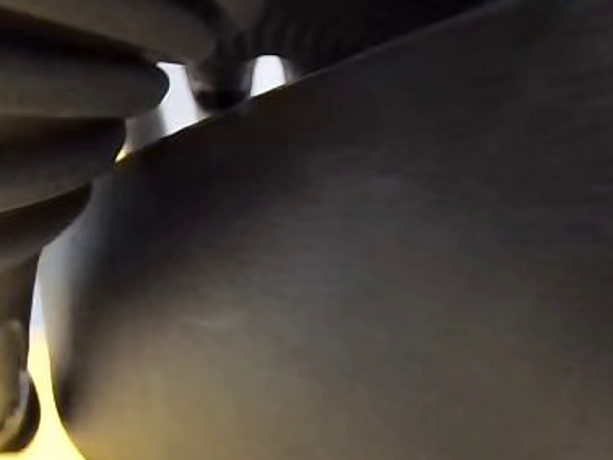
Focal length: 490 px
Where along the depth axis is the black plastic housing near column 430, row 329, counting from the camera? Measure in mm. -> roughly 75 millimetres
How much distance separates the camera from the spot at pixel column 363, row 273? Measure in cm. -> roughly 7.7 centimetres
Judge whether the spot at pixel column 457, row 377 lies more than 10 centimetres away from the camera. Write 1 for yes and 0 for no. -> 0
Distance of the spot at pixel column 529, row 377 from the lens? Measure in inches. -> roughly 2.8 inches
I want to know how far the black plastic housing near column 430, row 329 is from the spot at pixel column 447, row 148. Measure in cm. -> roughly 2.6 centimetres
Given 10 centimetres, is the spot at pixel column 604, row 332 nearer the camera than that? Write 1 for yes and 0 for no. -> 1
